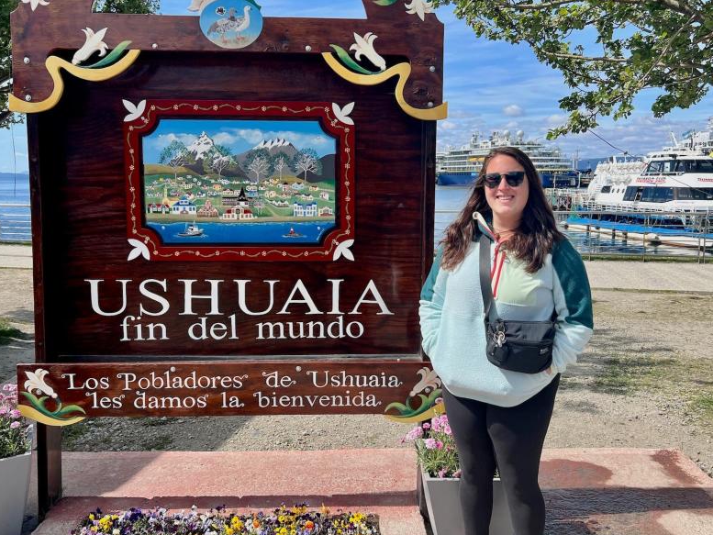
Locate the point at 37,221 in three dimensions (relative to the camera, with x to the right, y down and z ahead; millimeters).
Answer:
(-1593, -230, 3173)

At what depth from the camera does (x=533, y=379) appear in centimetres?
242

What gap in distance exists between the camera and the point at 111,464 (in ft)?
13.4

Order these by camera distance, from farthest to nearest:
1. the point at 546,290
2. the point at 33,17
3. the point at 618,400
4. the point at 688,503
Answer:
1. the point at 618,400
2. the point at 688,503
3. the point at 33,17
4. the point at 546,290

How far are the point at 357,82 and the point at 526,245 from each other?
129 cm

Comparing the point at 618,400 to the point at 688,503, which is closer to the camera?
the point at 688,503

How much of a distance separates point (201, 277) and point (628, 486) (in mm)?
2799

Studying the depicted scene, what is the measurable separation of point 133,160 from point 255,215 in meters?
0.67

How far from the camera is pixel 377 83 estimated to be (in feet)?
10.4

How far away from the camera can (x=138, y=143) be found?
3219 mm

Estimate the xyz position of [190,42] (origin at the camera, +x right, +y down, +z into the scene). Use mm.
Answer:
(-811, -1099, 3085)

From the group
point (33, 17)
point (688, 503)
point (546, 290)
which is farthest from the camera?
point (688, 503)

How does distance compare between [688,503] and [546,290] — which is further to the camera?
[688,503]

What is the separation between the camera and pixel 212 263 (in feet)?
10.9

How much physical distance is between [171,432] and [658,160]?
29.1m

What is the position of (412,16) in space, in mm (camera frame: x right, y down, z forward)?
(277, -1243, 3108)

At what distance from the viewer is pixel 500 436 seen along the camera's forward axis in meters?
2.50

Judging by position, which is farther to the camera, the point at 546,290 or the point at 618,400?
the point at 618,400

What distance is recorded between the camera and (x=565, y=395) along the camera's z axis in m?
5.89

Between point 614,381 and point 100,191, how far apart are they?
511cm

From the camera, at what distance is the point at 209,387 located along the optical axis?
10.7 ft

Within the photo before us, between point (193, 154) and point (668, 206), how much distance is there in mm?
29300

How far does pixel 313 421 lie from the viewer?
5.26 m
